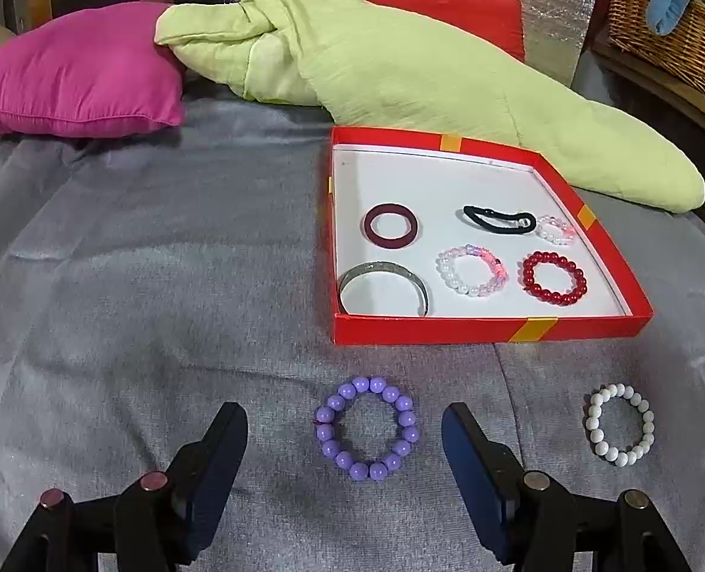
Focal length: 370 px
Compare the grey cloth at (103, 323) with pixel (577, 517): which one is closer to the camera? pixel (577, 517)
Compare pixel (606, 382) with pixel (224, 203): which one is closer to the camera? pixel (606, 382)
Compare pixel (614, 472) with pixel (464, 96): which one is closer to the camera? pixel (614, 472)
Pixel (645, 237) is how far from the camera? 37.6 centimetres
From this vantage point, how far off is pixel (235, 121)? 43.6 centimetres
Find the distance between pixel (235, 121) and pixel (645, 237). 56.9 centimetres
